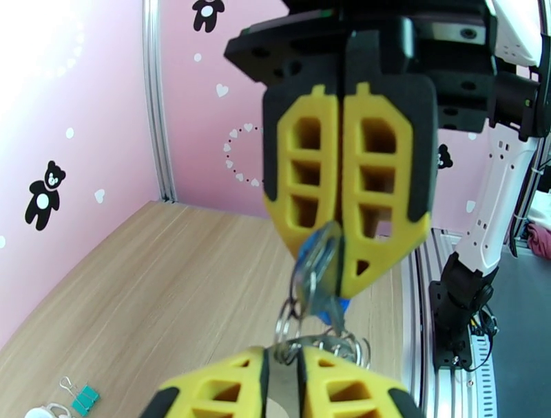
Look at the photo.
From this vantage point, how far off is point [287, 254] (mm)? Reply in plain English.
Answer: Along the camera's viewing axis, point [287, 254] is 587 millimetres out.
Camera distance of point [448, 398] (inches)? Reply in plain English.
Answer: Point [448, 398] is at a depth of 11.4 inches.
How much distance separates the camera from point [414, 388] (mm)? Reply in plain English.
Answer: Point [414, 388] has a depth from the camera of 323 millimetres.
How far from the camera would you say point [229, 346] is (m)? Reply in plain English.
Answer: From the lens, point [229, 346] is about 0.397 metres away.
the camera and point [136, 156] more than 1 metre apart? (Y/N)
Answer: N.
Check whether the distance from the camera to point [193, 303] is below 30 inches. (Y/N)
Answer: Y.
